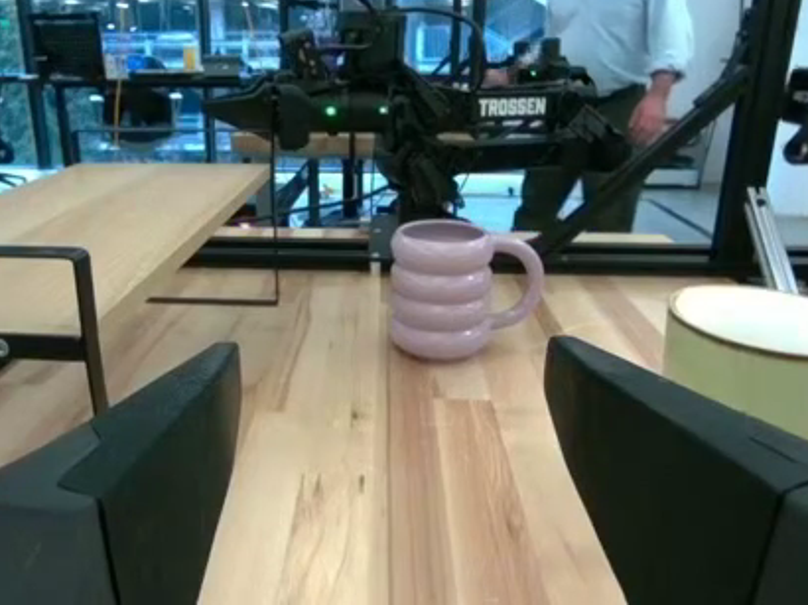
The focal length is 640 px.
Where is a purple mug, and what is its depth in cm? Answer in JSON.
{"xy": [454, 286], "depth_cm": 52.3}
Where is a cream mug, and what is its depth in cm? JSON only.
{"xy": [769, 359], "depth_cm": 30.1}
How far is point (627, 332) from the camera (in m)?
0.61
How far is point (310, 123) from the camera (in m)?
0.64
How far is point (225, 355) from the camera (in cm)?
9.9
